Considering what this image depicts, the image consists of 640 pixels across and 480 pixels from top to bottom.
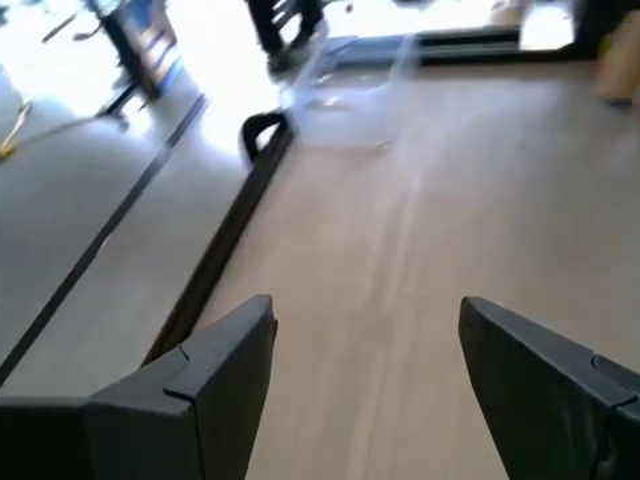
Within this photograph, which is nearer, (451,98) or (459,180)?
(459,180)

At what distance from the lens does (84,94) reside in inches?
113.17

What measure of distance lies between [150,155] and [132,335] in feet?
3.58

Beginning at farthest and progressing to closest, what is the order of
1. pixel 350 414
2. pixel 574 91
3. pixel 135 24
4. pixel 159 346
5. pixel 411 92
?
pixel 135 24, pixel 411 92, pixel 574 91, pixel 159 346, pixel 350 414

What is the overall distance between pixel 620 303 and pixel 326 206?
28.1 cm

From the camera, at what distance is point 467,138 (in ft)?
1.64

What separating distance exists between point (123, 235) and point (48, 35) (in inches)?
111.90

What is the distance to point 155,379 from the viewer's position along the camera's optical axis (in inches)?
2.54

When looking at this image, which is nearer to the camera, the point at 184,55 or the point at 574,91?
the point at 574,91

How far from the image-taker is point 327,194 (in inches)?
19.18

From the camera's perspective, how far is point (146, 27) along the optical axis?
8.518 feet

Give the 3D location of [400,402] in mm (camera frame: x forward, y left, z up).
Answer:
(324, -61, -122)

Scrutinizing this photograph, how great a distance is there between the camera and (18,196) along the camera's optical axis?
2229 mm

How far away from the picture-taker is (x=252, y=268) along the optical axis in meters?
0.44

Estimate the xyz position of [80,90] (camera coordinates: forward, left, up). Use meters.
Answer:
(2.922, 1.637, 1.025)

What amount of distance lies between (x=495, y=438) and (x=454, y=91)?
0.54 metres

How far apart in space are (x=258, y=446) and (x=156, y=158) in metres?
2.12

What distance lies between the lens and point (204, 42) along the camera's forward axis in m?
2.96

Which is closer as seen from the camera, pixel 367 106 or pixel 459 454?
pixel 459 454

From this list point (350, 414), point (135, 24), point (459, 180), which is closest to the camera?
point (350, 414)

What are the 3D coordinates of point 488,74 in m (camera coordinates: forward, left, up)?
(0.568, -0.221, 0.218)

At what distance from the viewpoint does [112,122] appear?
2.55 meters

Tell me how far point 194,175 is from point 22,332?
949mm
